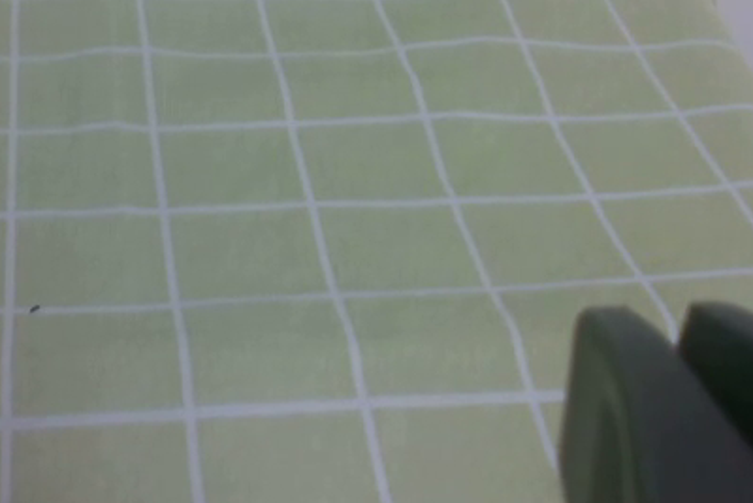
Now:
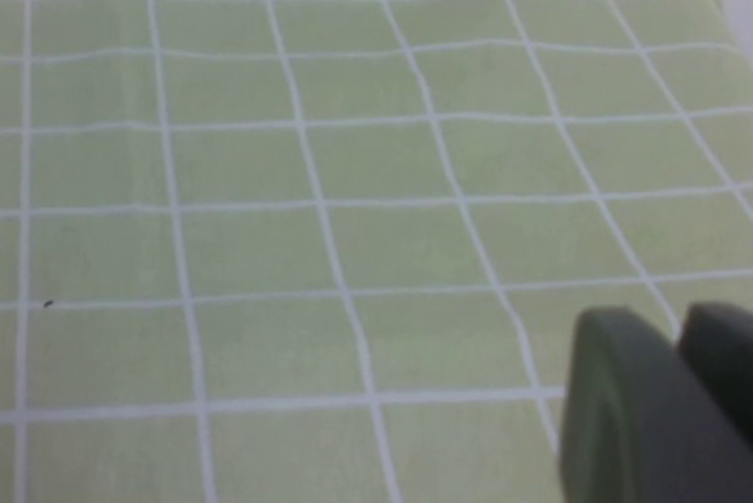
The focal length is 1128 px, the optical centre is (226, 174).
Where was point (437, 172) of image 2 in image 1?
[430, 172]
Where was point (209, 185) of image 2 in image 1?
[199, 186]
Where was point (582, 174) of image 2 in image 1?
[576, 173]
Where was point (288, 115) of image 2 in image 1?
[279, 115]
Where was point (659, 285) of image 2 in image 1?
[655, 285]
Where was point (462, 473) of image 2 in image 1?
[454, 479]
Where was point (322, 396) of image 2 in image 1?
[313, 401]
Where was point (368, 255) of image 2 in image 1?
[359, 257]
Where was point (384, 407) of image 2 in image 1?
[376, 412]
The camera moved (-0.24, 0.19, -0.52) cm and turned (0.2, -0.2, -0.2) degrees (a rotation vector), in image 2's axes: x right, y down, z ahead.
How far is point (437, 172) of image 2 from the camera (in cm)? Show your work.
Same point in image 1: (430, 172)
Lens distortion: small
With the camera's turn undone = (430, 172) rotated by (-0.2, 0.2, 0.2) degrees = (434, 177)
Shift in y = 177 − 172 = 5 px, too small to triangulate
Depth by eye ≈ 40.0 cm
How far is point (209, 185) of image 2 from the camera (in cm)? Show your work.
Same point in image 1: (199, 186)
Lens distortion: small
With the camera's turn undone = (199, 186) rotated by (-0.2, 0.2, 0.2) degrees = (203, 190)
Shift in x = 203 − 209 = -6 px, too small to triangulate
Depth by eye ≈ 38.3 cm
